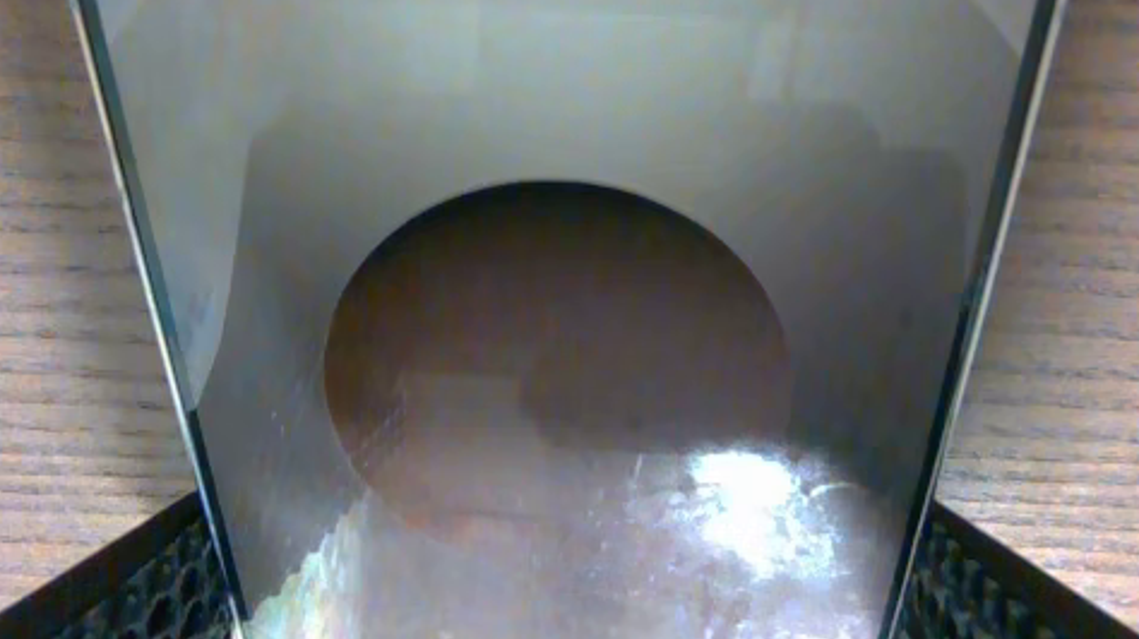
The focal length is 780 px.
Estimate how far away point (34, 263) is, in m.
0.082
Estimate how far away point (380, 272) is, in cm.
7.2
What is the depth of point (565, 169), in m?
0.067
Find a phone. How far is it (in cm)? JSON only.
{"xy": [568, 94], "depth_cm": 6.4}
